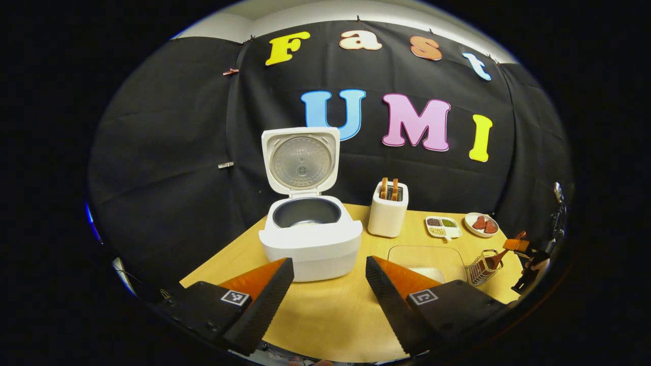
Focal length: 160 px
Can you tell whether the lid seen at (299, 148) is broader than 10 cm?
yes
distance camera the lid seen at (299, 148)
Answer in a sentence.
Looking through the camera, the lid seen at (299, 148) is about 480 mm away.
